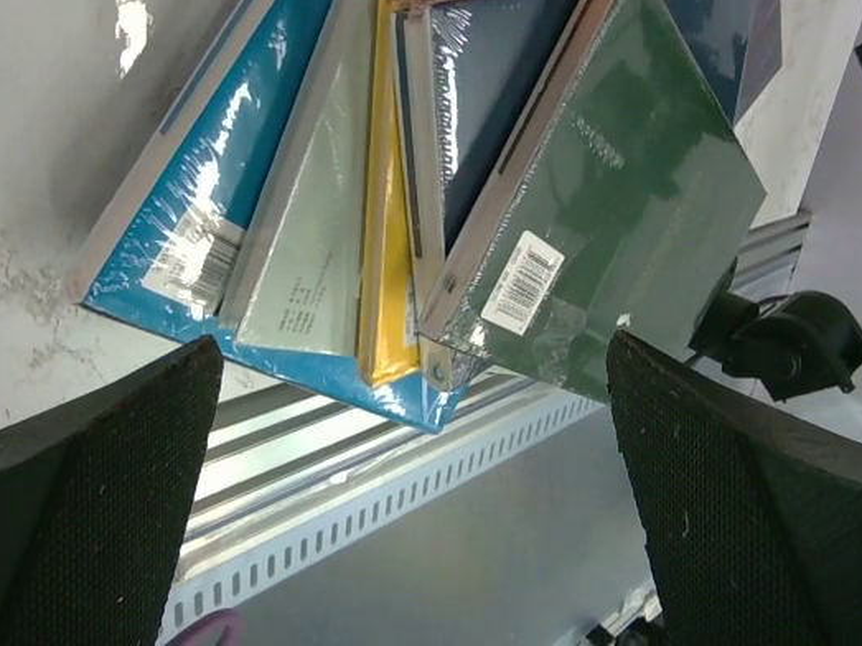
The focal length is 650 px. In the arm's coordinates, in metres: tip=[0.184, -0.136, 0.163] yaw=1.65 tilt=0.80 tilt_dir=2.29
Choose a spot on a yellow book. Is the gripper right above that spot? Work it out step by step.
Yellow book: pixel (389, 353)
Spot straight below the gripper: (209, 204)
Offset right in the picture ~ 0.052 m
Offset up in the picture ~ -0.066 m
Picture right, in the arm's axes = (cos(yaw), sin(yaw)) = (cos(1.65), sin(1.65)) = (-0.079, 0.997)
Picture up, in the arm's axes = (-sin(yaw), cos(yaw)) = (-0.997, -0.079)
Move = offset right * picture right + offset up * picture up = 0.052 * (-0.079, 0.997) + (-0.066) * (-0.997, -0.079) = (0.062, 0.057) m
New position = tip + move = (0.184, -0.136) + (0.062, 0.057) = (0.246, -0.079) m
Length of the move = sqrt(0.062**2 + 0.057**2) = 0.084 m
Lined up (within 0.02 m)? 0.084 >= 0.02, so no
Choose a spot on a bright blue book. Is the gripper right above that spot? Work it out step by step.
Bright blue book: pixel (162, 249)
Spot straight below the gripper: (209, 204)
Offset right in the picture ~ -0.018 m
Offset up in the picture ~ -0.013 m
Picture right, in the arm's axes = (cos(yaw), sin(yaw)) = (cos(1.65), sin(1.65)) = (-0.079, 0.997)
Picture up, in the arm's axes = (-sin(yaw), cos(yaw)) = (-0.997, -0.079)
Move = offset right * picture right + offset up * picture up = -0.018 * (-0.079, 0.997) + (-0.013) * (-0.997, -0.079) = (0.014, -0.017) m
New position = tip + move = (0.184, -0.136) + (0.014, -0.017) = (0.198, -0.153) m
Length of the move = sqrt(0.014**2 + (-0.017)**2) = 0.022 m
Lined up (within 0.02 m)? 0.022 >= 0.02, so no
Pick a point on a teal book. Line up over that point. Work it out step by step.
Teal book: pixel (609, 221)
Spot straight below the gripper: (209, 204)
Offset right in the picture ~ 0.137 m
Offset up in the picture ~ -0.020 m
Picture right, in the arm's axes = (cos(yaw), sin(yaw)) = (cos(1.65), sin(1.65)) = (-0.079, 0.997)
Picture up, in the arm's axes = (-sin(yaw), cos(yaw)) = (-0.997, -0.079)
Move = offset right * picture right + offset up * picture up = 0.137 * (-0.079, 0.997) + (-0.020) * (-0.997, -0.079) = (0.009, 0.138) m
New position = tip + move = (0.184, -0.136) + (0.009, 0.138) = (0.193, 0.002) m
Length of the move = sqrt(0.009**2 + 0.138**2) = 0.138 m
Already lined up (within 0.02 m)? 0.138 >= 0.02, so no
